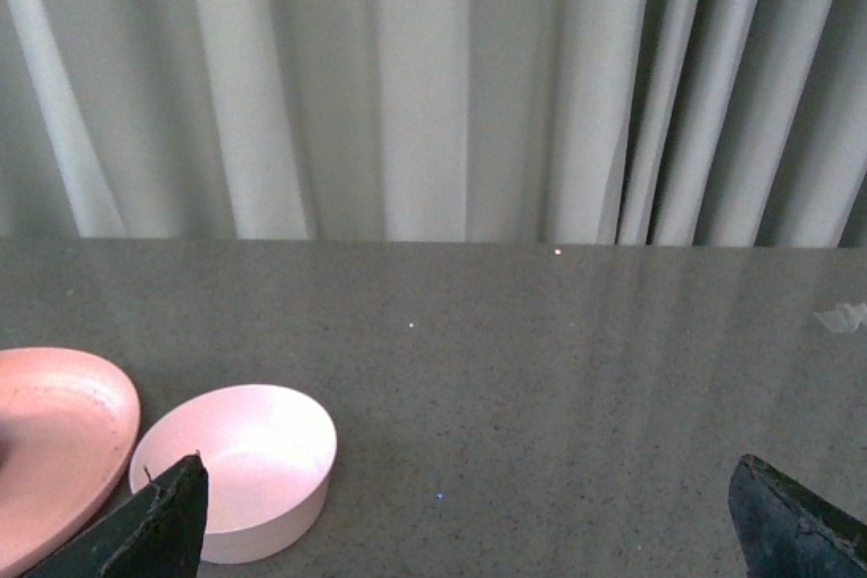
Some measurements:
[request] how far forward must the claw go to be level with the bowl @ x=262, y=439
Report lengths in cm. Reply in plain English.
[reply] The forward distance from the fingertips along the gripper's pointing direction to the bowl @ x=262, y=439 is 26.7 centimeters.
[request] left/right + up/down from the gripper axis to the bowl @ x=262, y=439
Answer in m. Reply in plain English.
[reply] To center the bowl @ x=262, y=439 on the tool axis, the gripper moves 0.116 meters to the left and 0.215 meters down.
